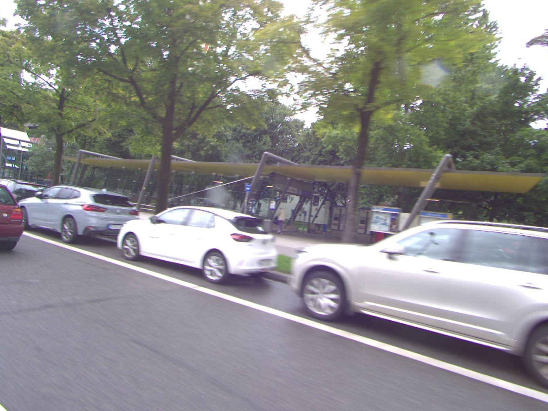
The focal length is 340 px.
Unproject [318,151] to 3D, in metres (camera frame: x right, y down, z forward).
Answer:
(4.76, -5.47, 35.65)

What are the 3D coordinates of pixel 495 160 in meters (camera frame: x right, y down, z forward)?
(12.11, -2.35, 17.99)

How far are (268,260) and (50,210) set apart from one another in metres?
6.82

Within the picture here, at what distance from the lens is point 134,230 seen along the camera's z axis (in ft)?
26.2

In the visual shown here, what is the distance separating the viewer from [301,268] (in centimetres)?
540

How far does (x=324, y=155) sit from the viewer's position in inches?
1370

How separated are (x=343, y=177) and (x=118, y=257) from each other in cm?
1321

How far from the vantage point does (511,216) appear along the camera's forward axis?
17.2 meters

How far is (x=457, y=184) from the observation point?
53.0 feet

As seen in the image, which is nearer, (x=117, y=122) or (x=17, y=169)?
(x=117, y=122)

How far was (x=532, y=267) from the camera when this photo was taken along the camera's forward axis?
4.25m

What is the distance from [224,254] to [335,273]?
2456 millimetres

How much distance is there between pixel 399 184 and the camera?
19.0 m

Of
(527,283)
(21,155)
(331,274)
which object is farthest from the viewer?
(21,155)

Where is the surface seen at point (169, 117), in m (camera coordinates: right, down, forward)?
(-3.60, -2.91, 11.93)

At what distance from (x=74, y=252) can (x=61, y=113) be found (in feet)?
35.8

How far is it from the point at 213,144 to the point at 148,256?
23.3m

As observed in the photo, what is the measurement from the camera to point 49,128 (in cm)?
1640

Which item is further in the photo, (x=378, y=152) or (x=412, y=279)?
(x=378, y=152)

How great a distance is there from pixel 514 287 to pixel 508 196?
2049cm

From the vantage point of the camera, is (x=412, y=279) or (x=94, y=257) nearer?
(x=412, y=279)

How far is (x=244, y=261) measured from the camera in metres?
6.62

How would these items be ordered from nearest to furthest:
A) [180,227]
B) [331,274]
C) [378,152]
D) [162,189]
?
[331,274] < [180,227] < [162,189] < [378,152]
